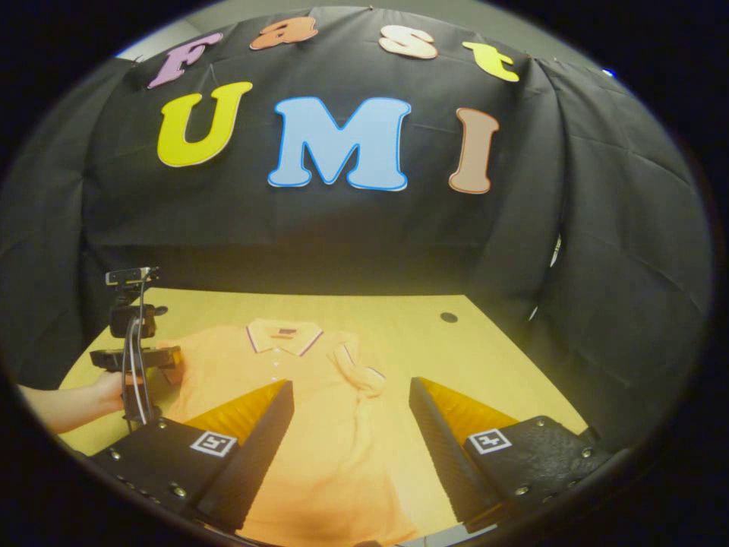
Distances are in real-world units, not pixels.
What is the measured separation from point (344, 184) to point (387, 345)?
446 mm

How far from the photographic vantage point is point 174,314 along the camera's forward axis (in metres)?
0.490

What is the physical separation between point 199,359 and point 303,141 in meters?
0.601

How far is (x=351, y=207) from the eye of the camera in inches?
23.48

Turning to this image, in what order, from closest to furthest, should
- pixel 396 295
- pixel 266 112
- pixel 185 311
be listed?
pixel 266 112 < pixel 185 311 < pixel 396 295

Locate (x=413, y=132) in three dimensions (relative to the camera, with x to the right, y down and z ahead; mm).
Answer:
(130, -407, 515)

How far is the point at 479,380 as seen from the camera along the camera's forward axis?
16.54 inches

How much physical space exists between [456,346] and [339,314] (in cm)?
31.3

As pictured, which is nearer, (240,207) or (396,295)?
(240,207)

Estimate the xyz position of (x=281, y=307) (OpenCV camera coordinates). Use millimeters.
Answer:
(-223, 103, 622)

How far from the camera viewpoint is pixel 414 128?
0.510 m

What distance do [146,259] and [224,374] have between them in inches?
20.93

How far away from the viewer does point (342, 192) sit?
0.573 meters

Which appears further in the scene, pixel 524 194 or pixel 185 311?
pixel 524 194

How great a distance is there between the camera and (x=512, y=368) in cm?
44.5

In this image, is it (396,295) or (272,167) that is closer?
(272,167)

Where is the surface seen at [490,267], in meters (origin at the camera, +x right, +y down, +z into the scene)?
(0.423, -0.024, 0.737)

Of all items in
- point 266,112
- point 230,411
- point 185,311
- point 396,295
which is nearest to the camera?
point 230,411

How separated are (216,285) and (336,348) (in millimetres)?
443

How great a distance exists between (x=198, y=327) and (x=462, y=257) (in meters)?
0.782

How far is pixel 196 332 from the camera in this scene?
0.451 metres

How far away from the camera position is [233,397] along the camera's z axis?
0.311 m

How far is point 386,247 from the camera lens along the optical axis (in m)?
0.671
